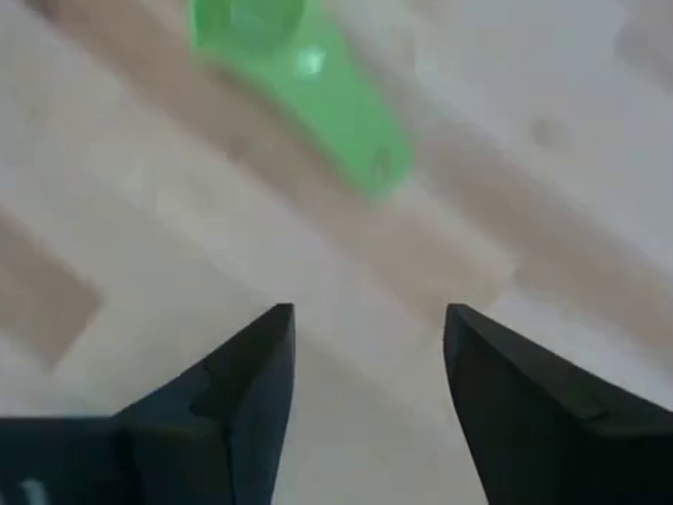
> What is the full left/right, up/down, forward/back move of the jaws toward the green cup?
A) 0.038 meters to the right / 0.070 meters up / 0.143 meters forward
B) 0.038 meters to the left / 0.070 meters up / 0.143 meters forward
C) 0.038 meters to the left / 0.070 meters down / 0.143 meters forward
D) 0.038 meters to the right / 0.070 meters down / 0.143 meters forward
B
